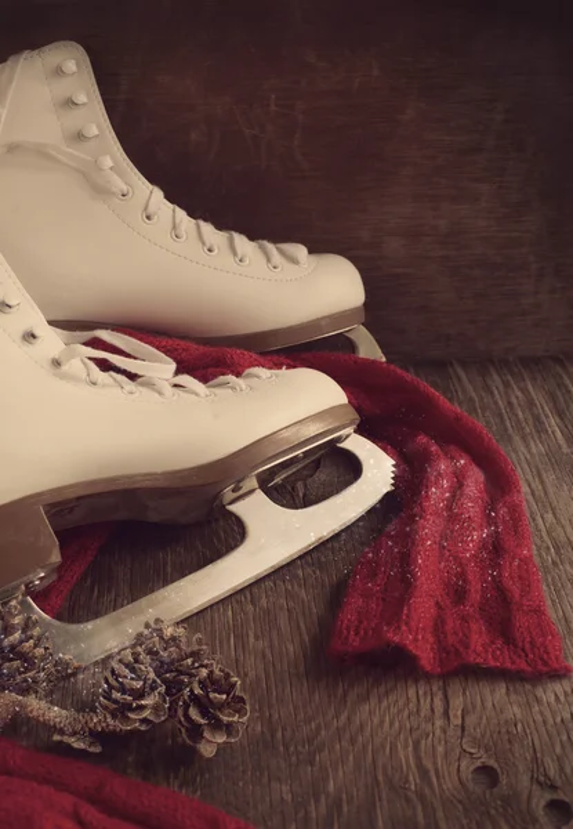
What's the camera's distance to the silver skate blade at pixel (232,567) in centimetres?
Answer:
approximately 69 cm
What's the actual width across the pine cone at pixel (209,708) in centimetres?
Answer:
approximately 3 cm
Looking at this photo, what's the depth of the skate sole at pixel (254,337) in centimetres?
Answer:
approximately 82 cm
